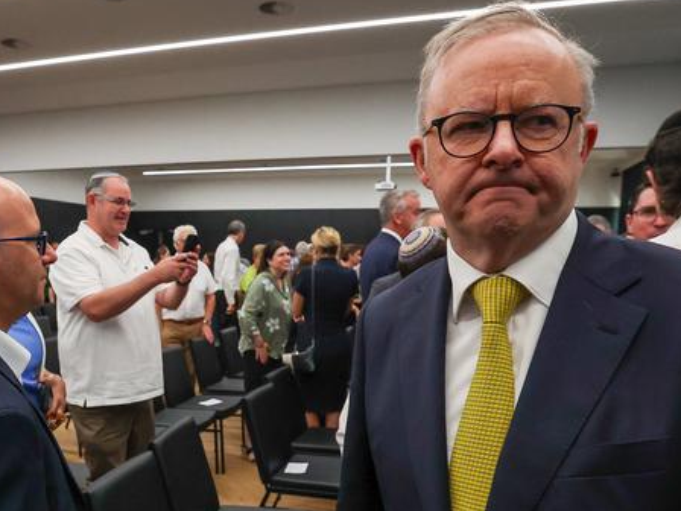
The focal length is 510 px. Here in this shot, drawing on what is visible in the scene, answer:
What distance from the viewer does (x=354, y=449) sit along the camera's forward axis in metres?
0.89

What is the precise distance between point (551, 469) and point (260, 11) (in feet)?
15.2

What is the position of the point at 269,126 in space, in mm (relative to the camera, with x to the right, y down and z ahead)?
(-943, -1694, 6729)

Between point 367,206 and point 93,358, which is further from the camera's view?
point 367,206

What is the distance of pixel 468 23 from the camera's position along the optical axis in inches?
30.8

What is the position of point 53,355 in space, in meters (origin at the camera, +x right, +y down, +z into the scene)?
(-2.21, 0.77, 3.75)

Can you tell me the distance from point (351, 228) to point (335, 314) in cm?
800

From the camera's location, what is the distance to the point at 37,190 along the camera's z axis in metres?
10.7

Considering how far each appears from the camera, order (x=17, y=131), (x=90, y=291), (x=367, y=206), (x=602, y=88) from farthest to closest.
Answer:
(x=367, y=206), (x=17, y=131), (x=602, y=88), (x=90, y=291)

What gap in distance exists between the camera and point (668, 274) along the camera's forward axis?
2.26 feet

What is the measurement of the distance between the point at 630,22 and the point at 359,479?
17.2ft

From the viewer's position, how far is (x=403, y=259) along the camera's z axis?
2.15m

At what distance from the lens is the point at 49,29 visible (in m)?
4.71

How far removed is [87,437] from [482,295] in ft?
6.58

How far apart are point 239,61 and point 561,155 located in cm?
558

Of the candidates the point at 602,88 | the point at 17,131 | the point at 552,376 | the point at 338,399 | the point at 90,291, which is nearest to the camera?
the point at 552,376

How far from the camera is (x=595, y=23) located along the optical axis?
15.9ft

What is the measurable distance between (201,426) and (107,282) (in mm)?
1384

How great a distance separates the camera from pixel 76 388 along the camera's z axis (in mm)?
2086

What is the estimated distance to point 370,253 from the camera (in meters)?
3.18

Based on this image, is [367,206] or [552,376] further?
[367,206]

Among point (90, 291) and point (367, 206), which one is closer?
point (90, 291)

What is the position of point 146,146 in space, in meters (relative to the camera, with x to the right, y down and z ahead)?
(-2.78, -1.56, 7.11)
